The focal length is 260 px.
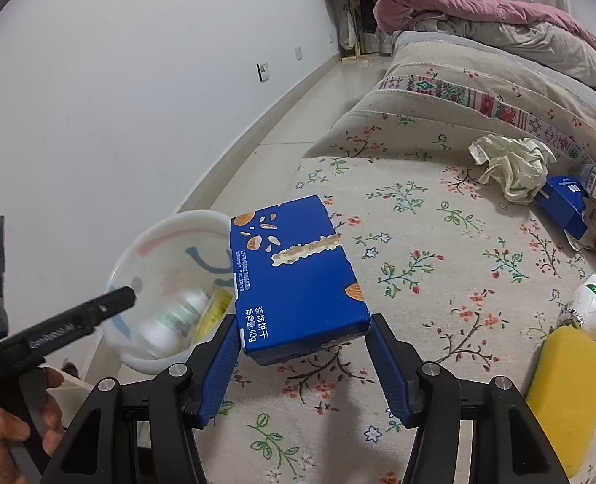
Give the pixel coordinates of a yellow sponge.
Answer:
[565, 395]

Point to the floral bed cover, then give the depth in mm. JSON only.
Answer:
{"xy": [430, 218], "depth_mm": 196}

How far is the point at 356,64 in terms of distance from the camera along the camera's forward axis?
1.861 m

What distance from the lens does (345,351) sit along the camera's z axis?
14.4 centimetres

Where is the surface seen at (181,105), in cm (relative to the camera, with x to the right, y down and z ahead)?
(-34.5, -40.5, 63.7)

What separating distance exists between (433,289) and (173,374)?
15.9 centimetres

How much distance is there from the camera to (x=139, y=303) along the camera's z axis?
28.3cm

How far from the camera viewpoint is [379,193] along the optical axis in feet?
0.741

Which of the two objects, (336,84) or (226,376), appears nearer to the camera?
(226,376)

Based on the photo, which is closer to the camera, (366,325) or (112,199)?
(366,325)

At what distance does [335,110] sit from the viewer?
1152mm

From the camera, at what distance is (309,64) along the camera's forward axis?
1.433 metres

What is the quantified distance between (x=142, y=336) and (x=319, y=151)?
0.306m

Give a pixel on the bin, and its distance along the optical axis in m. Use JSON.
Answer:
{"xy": [151, 242], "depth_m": 0.290}

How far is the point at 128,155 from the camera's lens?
0.514 metres

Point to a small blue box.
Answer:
(565,204)

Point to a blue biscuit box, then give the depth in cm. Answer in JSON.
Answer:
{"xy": [299, 276], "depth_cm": 12.2}

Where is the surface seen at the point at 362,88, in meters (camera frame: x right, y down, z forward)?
(0.381, -0.929, 1.340)

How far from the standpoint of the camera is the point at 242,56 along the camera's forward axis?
83.6 centimetres

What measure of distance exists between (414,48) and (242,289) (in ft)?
1.012

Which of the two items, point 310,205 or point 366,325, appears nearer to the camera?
point 366,325

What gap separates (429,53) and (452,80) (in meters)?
0.049
